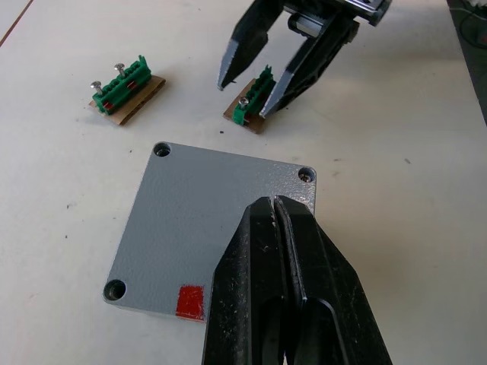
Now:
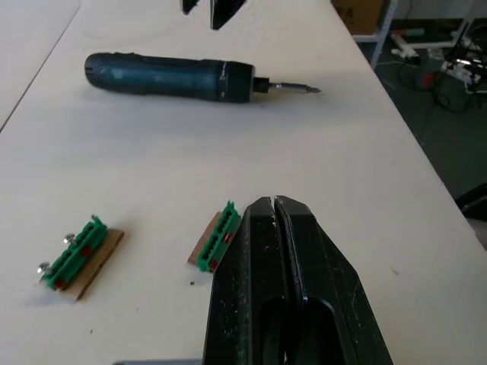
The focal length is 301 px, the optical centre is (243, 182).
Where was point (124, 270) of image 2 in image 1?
[163, 110]
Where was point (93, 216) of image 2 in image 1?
[140, 56]
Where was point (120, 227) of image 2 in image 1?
[161, 76]
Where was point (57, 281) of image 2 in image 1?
[105, 103]
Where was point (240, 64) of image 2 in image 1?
out of view
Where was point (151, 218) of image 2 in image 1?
[192, 74]
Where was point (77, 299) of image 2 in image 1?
[120, 124]
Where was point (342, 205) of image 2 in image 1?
[375, 98]
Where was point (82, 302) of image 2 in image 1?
[124, 128]
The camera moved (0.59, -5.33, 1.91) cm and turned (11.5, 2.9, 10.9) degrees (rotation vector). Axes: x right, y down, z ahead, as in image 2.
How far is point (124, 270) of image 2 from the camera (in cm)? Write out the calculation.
Match in image 1: (163, 110)
Lens distortion: small
Without the rotation = (163, 110) rotated by (-11.5, -2.9, -10.9) degrees = (142, 188)
Disparity in y = 188 − 270 = -82 px
Pixels from centre = 188 − 182 = 6 px
Depth = (focal length × move down − pixels from centre × move ahead) / disparity = (301 × (-5.33) − 6 × 1.91) / (-82) = (-1604.33 − 11.46) / (-82) = -1615.79 / (-82) = 19.7 cm
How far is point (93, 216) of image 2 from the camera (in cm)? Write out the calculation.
Match in image 1: (140, 56)
Lens distortion: small
Without the rotation = (140, 56) rotated by (-11.5, -2.9, -10.9) degrees = (113, 142)
Disparity in y = 142 − 216 = -74 px
Pixels from centre = 142 − 182 = -40 px
Depth = (focal length × move down − pixels from centre × move ahead) / disparity = (301 × (-5.33) − (-40) × 1.91) / (-74) = (-1604.33 − (-76.4)) / (-74) = -1527.93 / (-74) = 20.6 cm
